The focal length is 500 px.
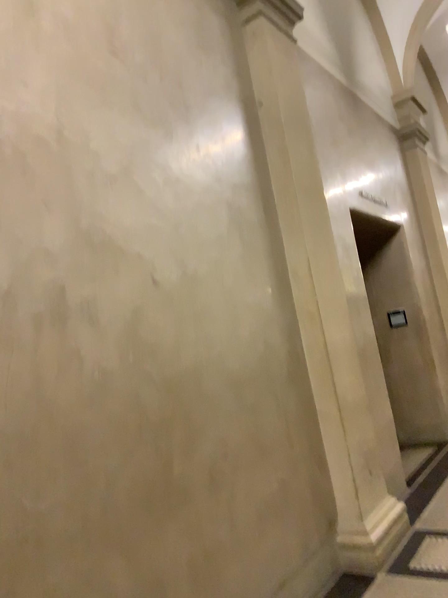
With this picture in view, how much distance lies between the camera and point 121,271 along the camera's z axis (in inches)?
88.7

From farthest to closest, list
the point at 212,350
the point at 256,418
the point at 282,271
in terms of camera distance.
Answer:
the point at 282,271, the point at 256,418, the point at 212,350

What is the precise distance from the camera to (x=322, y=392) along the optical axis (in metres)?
3.39

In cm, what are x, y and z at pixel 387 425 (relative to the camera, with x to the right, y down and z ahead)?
(141, 114, 427)

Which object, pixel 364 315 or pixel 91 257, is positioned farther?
pixel 364 315

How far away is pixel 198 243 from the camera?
109 inches

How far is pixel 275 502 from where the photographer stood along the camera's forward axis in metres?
2.85

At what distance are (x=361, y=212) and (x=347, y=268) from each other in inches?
40.1

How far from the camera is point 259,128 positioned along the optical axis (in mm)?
3598

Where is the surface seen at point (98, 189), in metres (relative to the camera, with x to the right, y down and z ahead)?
(-0.56, -0.47, 2.24)

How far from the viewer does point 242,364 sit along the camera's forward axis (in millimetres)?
2896

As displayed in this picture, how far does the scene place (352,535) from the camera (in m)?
3.26

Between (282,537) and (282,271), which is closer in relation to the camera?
(282,537)

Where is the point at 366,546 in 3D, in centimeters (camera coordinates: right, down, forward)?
(93, 165, 322)

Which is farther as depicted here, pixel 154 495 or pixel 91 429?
pixel 154 495

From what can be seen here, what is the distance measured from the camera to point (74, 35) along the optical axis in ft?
7.54

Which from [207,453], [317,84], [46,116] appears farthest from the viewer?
[317,84]

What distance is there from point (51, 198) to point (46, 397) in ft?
2.59

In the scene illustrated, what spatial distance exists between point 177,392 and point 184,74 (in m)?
1.90

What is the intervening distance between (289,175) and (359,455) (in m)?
2.06

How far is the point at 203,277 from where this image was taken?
2.76m

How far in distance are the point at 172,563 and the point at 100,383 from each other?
33.6 inches

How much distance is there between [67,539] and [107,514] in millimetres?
188
